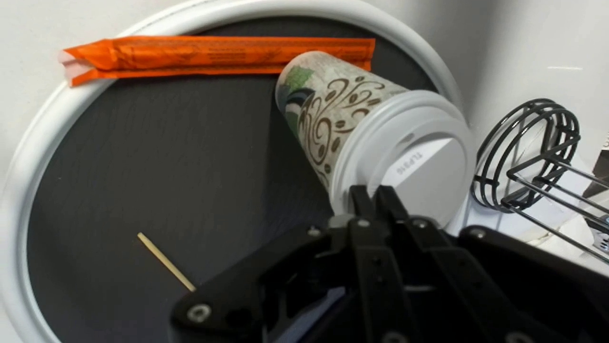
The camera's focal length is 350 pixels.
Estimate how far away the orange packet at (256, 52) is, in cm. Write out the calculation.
True span ~ 21.2 cm
Endpoints: (62, 63), (374, 46)
Apparent span = sqrt((374 - 62)**2 + (63 - 46)**2) = 312 px
Depth = focal length * true span / apparent span = 350 * 21.2 / 312 = 23.8 cm
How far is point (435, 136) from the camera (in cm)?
17.2
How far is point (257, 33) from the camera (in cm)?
24.4
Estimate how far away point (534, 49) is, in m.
0.39
